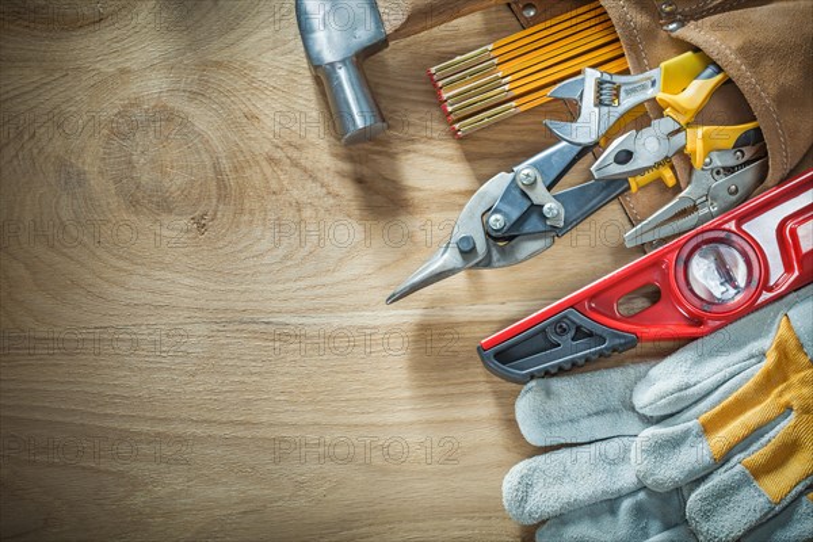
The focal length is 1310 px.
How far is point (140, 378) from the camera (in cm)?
79.2
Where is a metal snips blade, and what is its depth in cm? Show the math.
Location: (474, 243)
Edges: (386, 301), (552, 233)
Apparent size = √((552 − 386)² + (301 − 233)²) = 179 px
Actual size ≈ 10.3 cm
Depth = focal length × actual size / apparent size = 1310 × 10.3 / 179 = 75.4 cm
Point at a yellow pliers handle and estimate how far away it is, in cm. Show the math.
Location: (693, 95)
Edges: (667, 115), (722, 71)
Apparent size = √((722 − 667)² + (115 − 71)²) = 70 px
Actual size ≈ 4.1 cm
Depth = focal length × actual size / apparent size = 1310 × 4.1 / 70 = 76.7 cm
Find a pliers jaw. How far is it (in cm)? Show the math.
Location: (706, 194)
Edges: (628, 245), (763, 155)
Apparent size = √((763 − 628)² + (245 − 155)²) = 162 px
Actual size ≈ 9.6 cm
Depth = focal length × actual size / apparent size = 1310 × 9.6 / 162 = 77.6 cm
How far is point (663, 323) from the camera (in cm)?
77.6
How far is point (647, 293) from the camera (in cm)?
79.5
